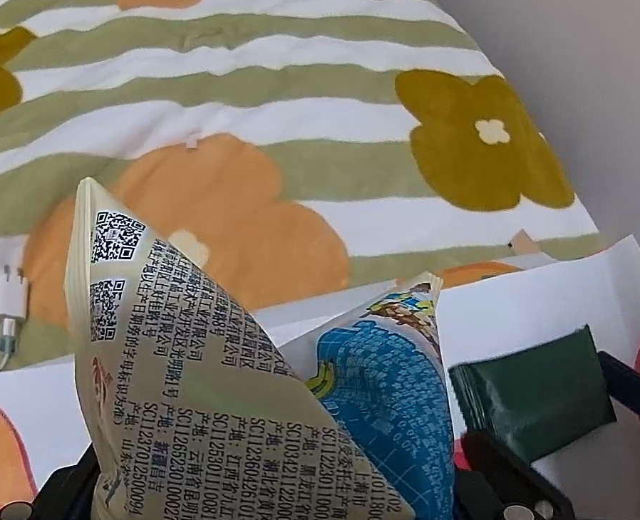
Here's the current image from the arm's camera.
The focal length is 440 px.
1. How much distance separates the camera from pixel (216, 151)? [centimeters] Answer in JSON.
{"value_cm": 41.8}
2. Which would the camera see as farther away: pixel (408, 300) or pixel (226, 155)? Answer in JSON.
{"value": "pixel (226, 155)"}
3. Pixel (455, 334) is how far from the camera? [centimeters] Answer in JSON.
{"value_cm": 17.5}
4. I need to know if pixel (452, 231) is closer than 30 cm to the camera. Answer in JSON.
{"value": false}
